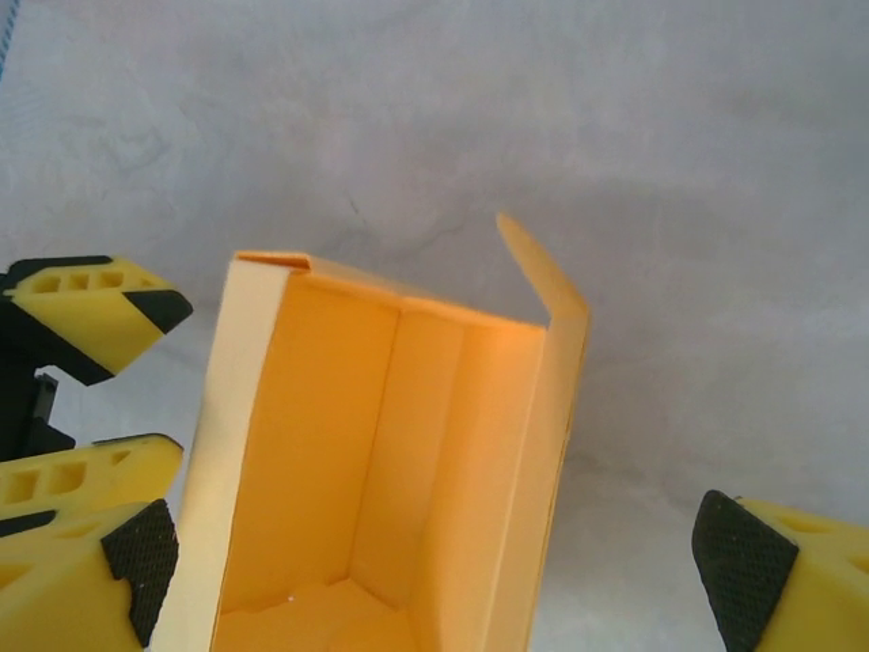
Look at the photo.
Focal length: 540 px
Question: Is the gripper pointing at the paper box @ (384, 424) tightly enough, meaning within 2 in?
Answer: No.

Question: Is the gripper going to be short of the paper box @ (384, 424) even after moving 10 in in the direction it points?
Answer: No.

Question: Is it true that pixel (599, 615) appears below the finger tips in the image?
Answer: Yes.

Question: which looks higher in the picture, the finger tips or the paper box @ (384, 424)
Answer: The paper box @ (384, 424).

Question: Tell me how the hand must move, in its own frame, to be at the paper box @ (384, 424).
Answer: Left: 0.9 in, then down: 3.6 in, then forward: 6.0 in.

